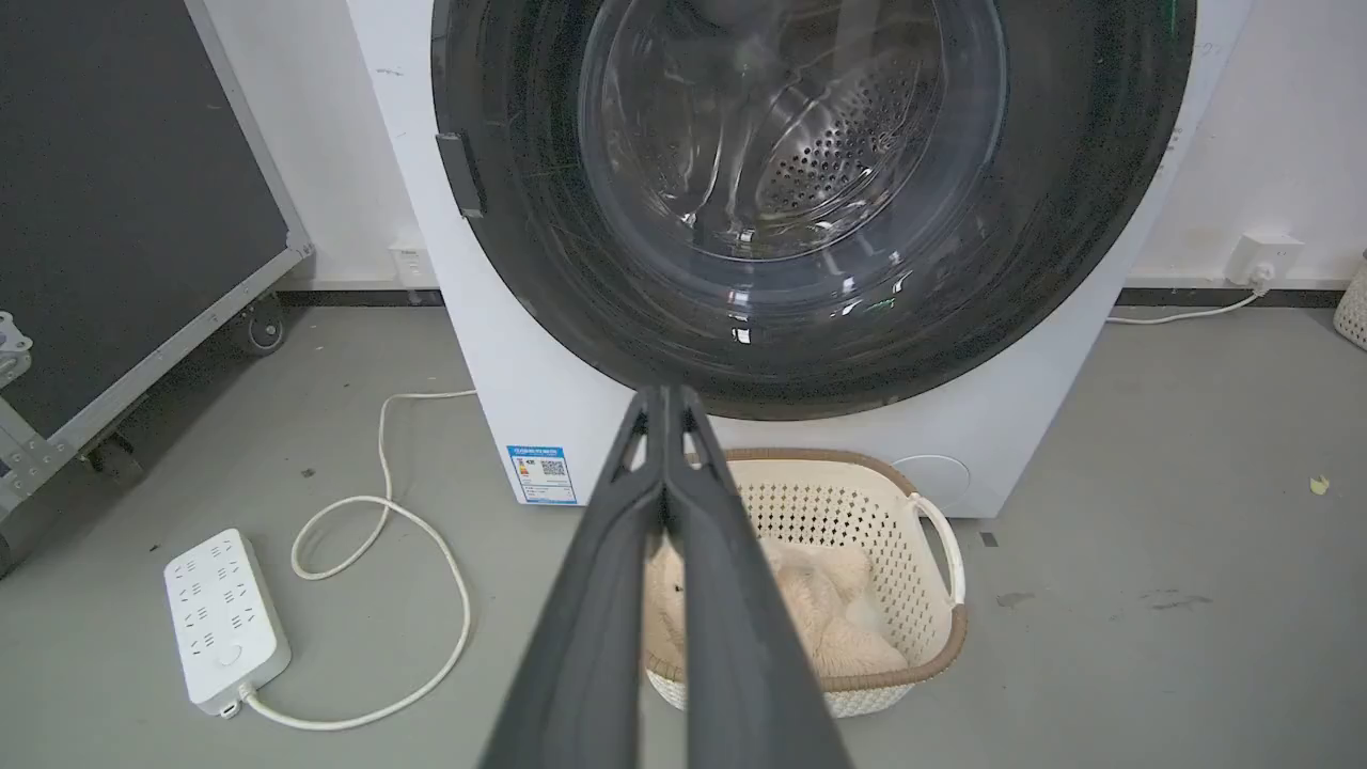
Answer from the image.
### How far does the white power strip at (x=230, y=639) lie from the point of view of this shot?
approx. 0.574 m

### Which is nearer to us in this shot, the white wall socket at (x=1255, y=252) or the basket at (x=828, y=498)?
the basket

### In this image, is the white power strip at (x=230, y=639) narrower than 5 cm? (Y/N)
N

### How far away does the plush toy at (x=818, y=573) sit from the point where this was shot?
approx. 0.524 m

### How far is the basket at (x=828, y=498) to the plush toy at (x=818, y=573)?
approx. 0.093 m

